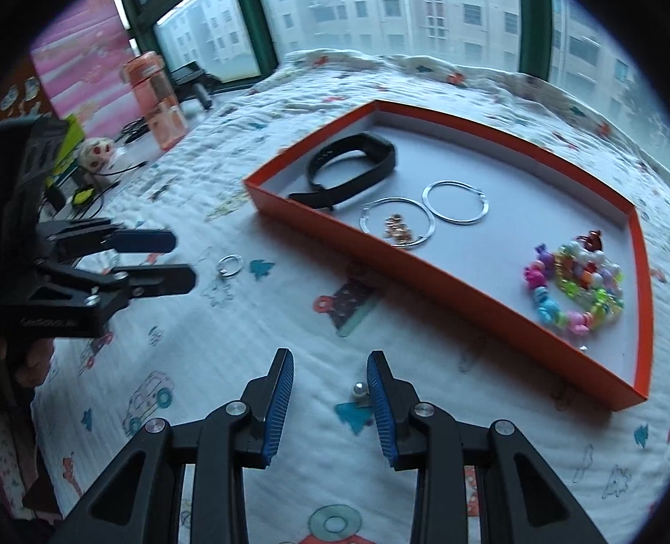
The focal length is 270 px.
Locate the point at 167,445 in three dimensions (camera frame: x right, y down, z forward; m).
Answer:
(-0.048, 0.049, 0.055)

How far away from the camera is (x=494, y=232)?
16.3cm

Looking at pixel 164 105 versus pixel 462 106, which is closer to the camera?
pixel 462 106

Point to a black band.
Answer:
(349,164)

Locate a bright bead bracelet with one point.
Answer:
(576, 289)

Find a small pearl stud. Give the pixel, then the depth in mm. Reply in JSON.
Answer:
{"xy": [358, 390], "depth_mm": 120}

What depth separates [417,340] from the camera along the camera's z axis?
131 millimetres

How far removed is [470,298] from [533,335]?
3.7 cm

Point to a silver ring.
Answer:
[230, 265]

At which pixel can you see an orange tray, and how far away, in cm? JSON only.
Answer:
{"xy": [420, 269], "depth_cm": 12.7}

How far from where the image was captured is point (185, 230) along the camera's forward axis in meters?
0.22

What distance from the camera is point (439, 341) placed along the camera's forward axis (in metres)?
0.13

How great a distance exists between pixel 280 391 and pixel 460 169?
22.0cm

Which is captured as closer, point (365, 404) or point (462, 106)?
point (365, 404)

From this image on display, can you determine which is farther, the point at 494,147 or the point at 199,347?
the point at 494,147

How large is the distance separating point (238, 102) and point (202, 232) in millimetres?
364

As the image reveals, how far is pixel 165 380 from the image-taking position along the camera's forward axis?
13.4 cm

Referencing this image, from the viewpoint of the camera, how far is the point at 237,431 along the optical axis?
67mm

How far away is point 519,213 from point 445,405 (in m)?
0.15

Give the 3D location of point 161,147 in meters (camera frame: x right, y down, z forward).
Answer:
(-0.340, -0.252, 0.422)

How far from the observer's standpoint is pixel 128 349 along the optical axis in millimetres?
150

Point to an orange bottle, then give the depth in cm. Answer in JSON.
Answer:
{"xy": [157, 106], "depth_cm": 35.8}

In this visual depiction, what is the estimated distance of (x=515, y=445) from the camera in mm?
54
